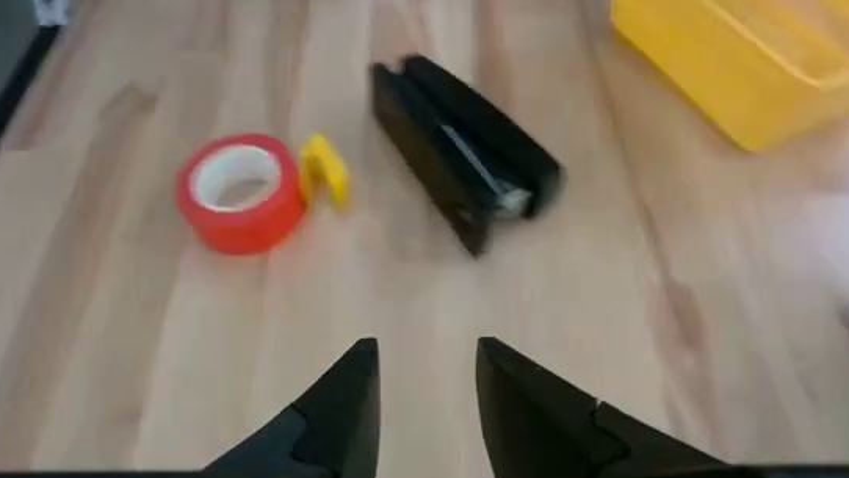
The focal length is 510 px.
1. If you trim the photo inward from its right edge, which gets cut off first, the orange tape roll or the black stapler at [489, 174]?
the black stapler
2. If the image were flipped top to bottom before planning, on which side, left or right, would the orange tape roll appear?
left
